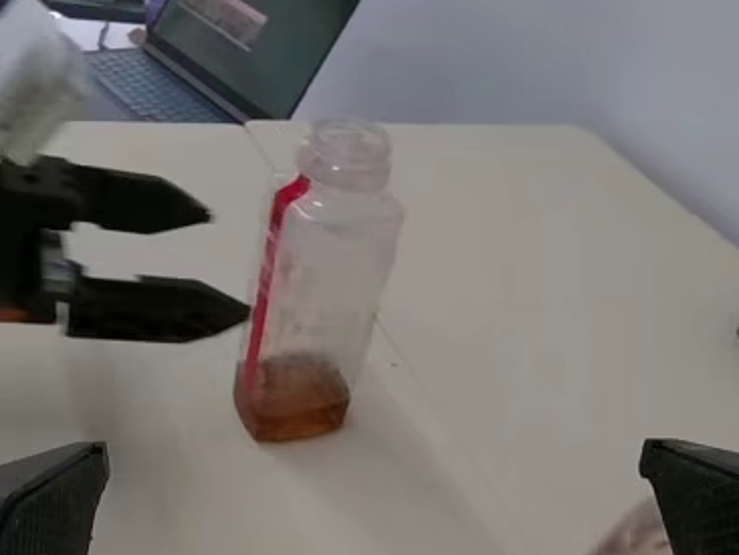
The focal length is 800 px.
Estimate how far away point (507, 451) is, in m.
0.42
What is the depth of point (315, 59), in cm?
91.6
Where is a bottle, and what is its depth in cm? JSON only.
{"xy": [336, 214], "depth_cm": 32.6}
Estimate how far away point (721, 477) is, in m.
0.09
